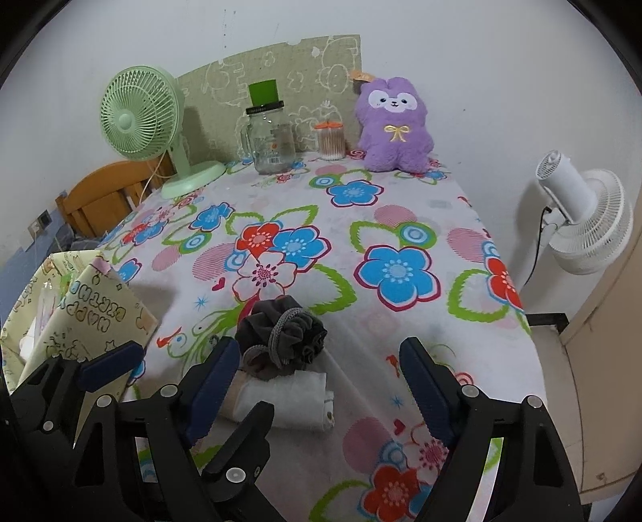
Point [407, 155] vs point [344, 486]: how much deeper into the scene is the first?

0.265 meters

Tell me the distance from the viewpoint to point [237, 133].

0.525 meters

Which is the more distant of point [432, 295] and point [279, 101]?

Point [279, 101]

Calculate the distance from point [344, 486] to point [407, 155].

0.443 meters

